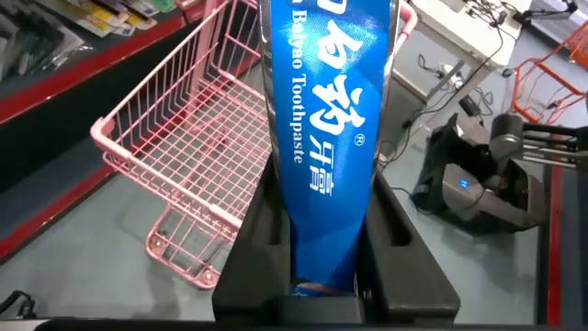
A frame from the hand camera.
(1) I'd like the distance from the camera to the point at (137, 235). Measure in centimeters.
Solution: 110.5 cm.
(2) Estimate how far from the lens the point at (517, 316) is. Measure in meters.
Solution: 1.464 m.
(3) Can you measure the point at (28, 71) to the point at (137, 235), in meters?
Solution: 0.616 m.
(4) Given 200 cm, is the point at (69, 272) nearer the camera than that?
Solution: Yes.
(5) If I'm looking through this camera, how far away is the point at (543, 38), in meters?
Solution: 2.901 m.
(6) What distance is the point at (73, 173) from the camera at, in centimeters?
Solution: 103.2 cm.
